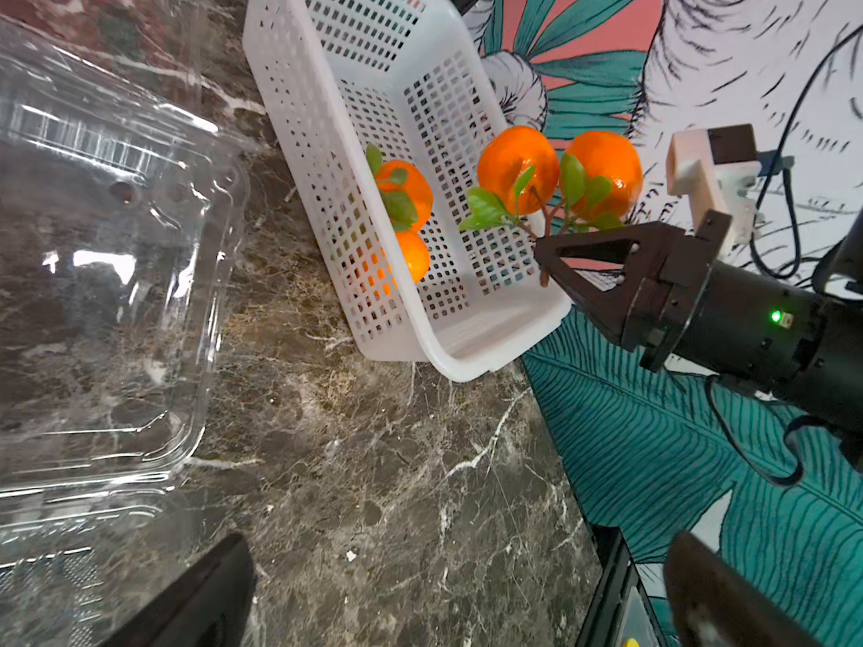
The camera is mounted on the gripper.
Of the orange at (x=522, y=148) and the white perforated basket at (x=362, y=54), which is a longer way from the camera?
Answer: the white perforated basket
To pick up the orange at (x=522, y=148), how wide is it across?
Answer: approximately 5.4cm
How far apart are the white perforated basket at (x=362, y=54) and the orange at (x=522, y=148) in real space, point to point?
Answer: approximately 26.9cm
